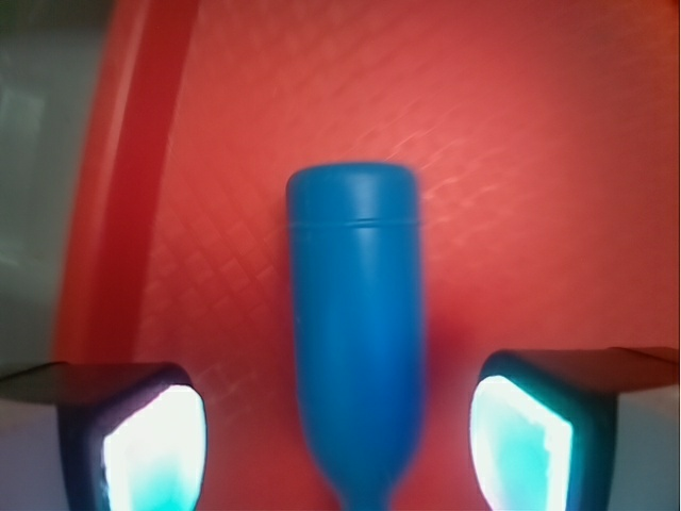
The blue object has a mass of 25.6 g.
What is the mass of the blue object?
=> 25.6 g
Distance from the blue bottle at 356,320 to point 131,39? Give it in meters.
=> 0.106 meters
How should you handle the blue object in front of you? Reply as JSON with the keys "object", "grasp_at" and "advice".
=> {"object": "blue object", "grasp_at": "the wide, straight-sided body", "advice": "Grip it across its sides with gentle, even pressure, as its smooth surface and rounded shape could let it slip or roll."}
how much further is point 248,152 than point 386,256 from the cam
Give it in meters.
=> 0.024 meters
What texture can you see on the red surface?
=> The red surface has a crisscross, diamond-like texture.
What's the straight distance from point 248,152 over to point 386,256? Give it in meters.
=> 0.057 meters
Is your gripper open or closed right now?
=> It's open.
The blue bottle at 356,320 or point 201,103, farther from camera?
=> Point 201,103
